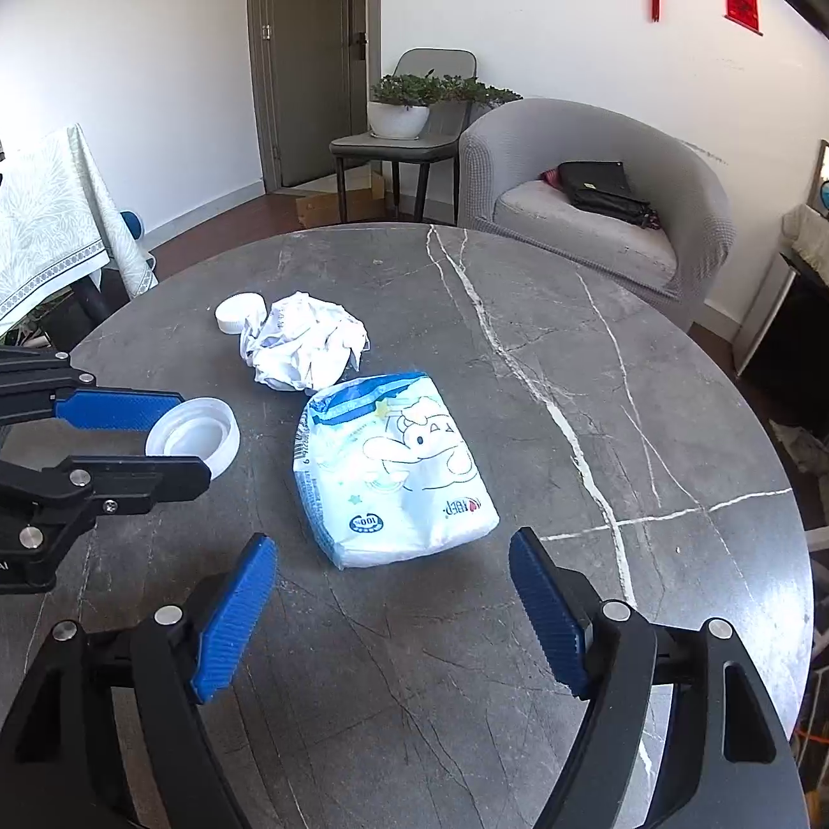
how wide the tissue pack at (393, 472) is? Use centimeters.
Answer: 6cm
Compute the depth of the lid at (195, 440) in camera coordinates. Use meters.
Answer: 0.15m
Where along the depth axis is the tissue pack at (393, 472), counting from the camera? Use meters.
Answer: 0.14m
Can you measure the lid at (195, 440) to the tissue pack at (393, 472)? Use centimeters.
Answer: 8cm
